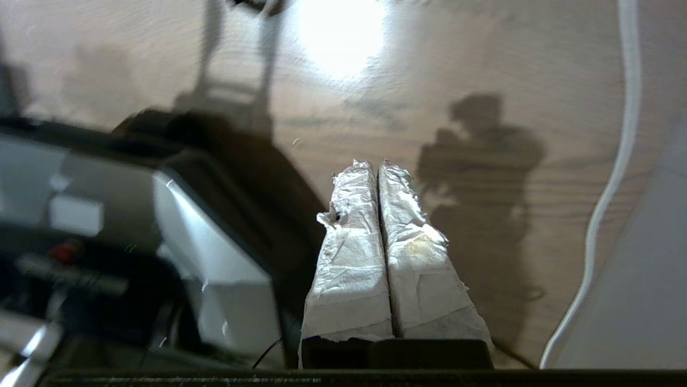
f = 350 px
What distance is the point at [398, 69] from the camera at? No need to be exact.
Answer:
Around 49 cm
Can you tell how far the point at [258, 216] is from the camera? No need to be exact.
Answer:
Around 41 cm
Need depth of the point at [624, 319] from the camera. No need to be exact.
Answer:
Around 50 cm
